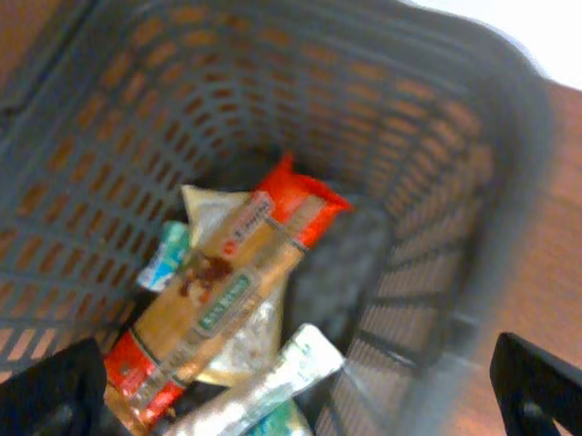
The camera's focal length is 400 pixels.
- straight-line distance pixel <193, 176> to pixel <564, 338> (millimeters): 449
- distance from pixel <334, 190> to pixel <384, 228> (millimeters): 72
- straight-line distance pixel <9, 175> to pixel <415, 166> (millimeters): 287
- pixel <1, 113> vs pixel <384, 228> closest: pixel <1, 113>
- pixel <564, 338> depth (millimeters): 427
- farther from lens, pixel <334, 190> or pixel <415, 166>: pixel <334, 190>
